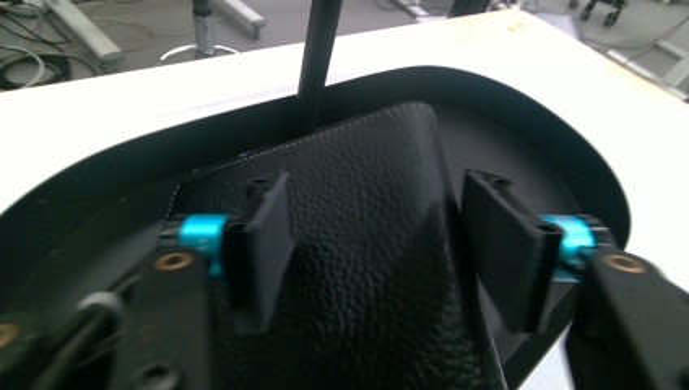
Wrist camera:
(1) For my depth test, please say which of the black leather pouch at (366, 244) and the spot at pixel (153, 34) is the farther object.
Solution: The spot at pixel (153, 34) is the more distant one.
(2) In three-dimensional space, how far apart are the black leather pouch at (366, 244) and the spot at pixel (153, 34), in mm?
Solution: About 1551 mm apart.
(3) Between the spot at pixel (486, 108) and the spot at pixel (75, 294), how far is it, in mm?
Solution: Close to 250 mm.
